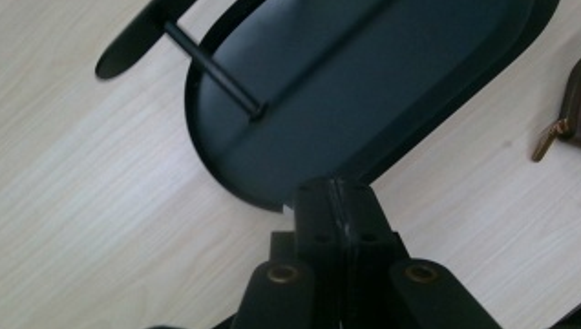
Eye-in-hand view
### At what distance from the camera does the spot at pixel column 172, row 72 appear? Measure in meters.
Around 0.296 m

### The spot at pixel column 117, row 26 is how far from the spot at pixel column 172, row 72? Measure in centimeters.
Around 5.0 cm

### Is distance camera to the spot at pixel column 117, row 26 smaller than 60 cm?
Yes

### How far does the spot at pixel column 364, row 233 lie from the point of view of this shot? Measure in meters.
Around 0.084 m

